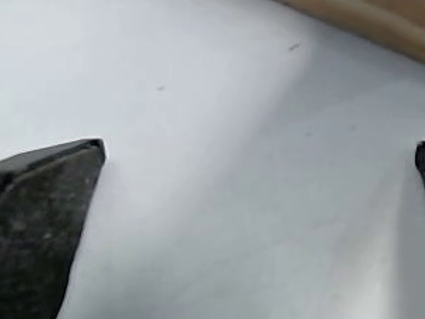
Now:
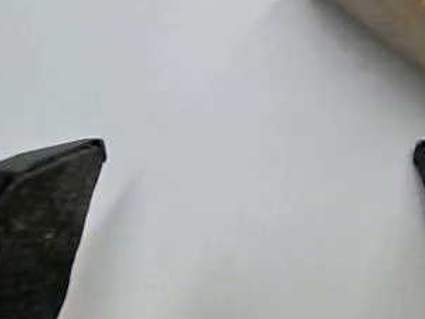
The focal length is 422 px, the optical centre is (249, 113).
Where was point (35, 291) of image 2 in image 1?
on the gripper
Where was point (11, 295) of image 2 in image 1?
on the gripper
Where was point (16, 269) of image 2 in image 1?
on the gripper
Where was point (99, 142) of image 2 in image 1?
on the gripper
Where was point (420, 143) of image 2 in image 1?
on the gripper
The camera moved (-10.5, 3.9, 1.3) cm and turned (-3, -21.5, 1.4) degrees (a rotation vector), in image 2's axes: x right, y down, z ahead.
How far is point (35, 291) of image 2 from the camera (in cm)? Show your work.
In image 1: it moves with the camera, so can't triangulate
Estimated depth: about 7.2 cm
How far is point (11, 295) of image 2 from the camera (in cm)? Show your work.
In image 1: it moves with the camera, so can't triangulate
Estimated depth: about 6.6 cm
